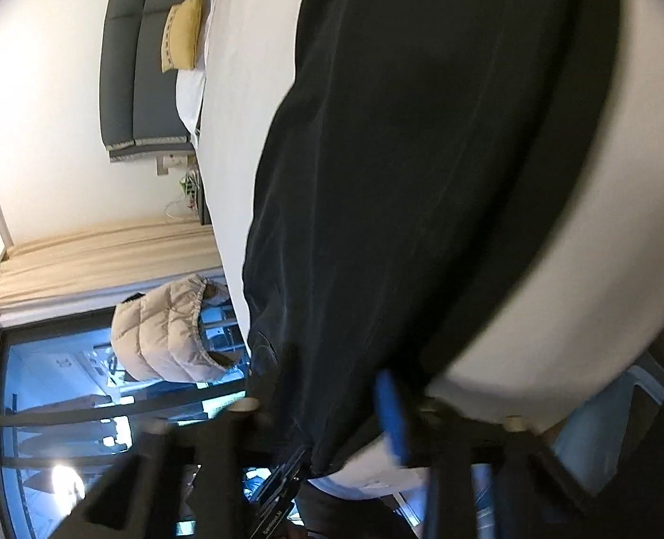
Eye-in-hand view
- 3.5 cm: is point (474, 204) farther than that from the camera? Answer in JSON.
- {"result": true}
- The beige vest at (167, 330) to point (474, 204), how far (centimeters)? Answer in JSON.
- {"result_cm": 138.5}
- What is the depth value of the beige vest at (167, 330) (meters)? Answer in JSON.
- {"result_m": 1.168}
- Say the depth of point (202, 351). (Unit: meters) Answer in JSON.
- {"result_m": 1.192}
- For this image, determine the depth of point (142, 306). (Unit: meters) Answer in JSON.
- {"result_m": 1.195}
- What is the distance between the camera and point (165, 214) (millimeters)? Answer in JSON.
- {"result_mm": 1969}
